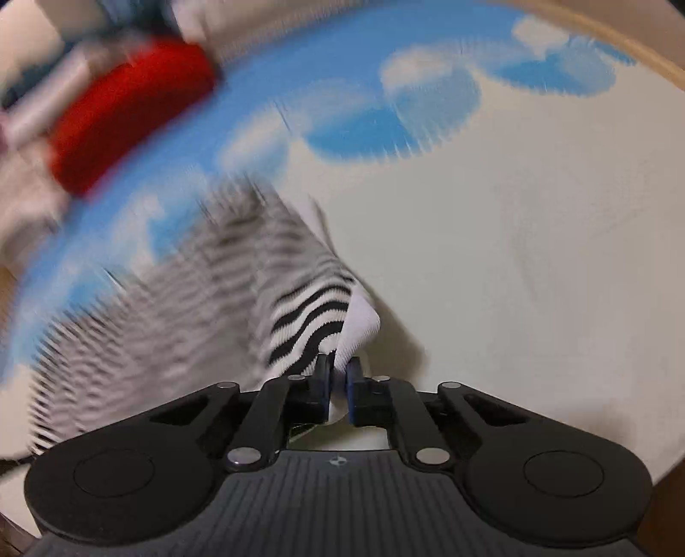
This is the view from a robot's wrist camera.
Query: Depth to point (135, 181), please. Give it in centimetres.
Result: Close to 63.7 cm.
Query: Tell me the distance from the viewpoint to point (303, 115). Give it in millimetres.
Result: Approximately 465 mm.
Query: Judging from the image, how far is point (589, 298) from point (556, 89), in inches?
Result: The distance is about 13.0 in.
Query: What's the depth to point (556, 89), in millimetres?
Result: It's about 308 mm away.
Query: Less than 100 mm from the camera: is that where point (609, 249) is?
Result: No
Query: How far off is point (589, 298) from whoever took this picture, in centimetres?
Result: 19.4 cm.
